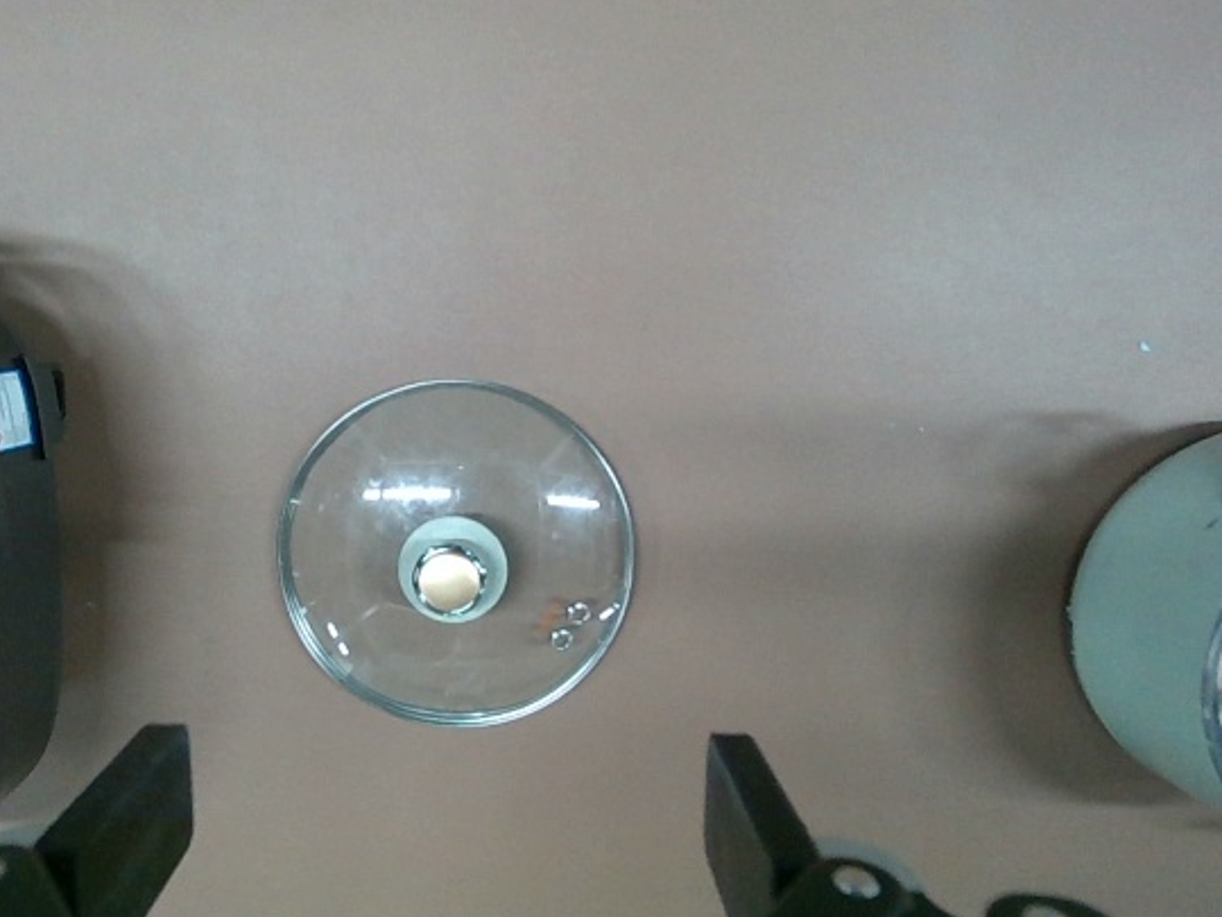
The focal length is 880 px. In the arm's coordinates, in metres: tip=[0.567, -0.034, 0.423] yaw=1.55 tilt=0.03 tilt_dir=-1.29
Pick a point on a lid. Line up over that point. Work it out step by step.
Lid: pixel (541, 496)
Spot straight below the gripper: (509, 479)
Offset right in the picture ≈ 0.021 m
Offset up in the picture ≈ -0.012 m
Picture right, in the arm's axes = (cos(yaw), sin(yaw)) = (cos(1.55), sin(1.55)) = (0.021, 1.000)
Picture up, in the arm's axes = (-sin(yaw), cos(yaw)) = (-1.000, 0.021)
Move = offset right × picture right + offset up × picture up = 0.021 × (0.021, 1.000) + (-0.012) × (-1.000, 0.021) = (0.012, 0.021) m
Goal = tip + move = (0.567, -0.034) + (0.012, 0.021) = (0.579, -0.013) m
Length of the move = √(0.012² + 0.021²) = 0.024 m
Lined up to begin with (within 0.02 m)? 0.024 ≥ 0.02, so no
